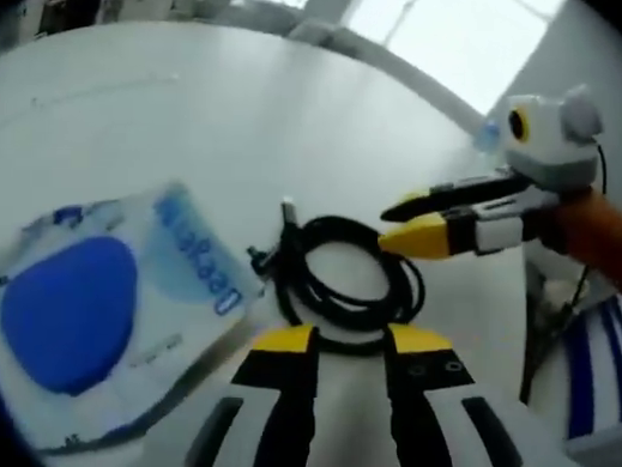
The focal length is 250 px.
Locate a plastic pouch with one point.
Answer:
[89, 310]

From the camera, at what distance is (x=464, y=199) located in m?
0.179

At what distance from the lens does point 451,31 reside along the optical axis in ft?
4.579

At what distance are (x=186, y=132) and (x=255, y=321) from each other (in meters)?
0.191

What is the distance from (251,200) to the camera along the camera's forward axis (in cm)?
19.6

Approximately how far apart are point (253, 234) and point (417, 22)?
2.513m

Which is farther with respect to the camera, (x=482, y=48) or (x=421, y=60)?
(x=421, y=60)

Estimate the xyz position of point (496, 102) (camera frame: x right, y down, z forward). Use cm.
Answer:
(144.3, -104.7, 142.0)

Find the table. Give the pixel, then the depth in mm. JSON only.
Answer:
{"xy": [171, 117], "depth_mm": 222}

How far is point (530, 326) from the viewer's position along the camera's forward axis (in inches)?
43.78

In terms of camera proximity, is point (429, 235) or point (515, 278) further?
point (515, 278)

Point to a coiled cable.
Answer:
(340, 278)

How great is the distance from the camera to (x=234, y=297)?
0.115m

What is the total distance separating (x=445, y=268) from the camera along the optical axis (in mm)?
240

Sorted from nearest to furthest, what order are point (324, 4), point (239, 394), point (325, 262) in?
point (239, 394) → point (325, 262) → point (324, 4)

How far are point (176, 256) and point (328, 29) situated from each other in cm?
147.5

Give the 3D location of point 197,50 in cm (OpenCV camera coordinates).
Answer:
(-25.8, -37.0, 39.3)

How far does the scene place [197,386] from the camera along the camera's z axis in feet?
0.325

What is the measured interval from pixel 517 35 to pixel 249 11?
2.333 meters

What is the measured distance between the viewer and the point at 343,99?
0.494m
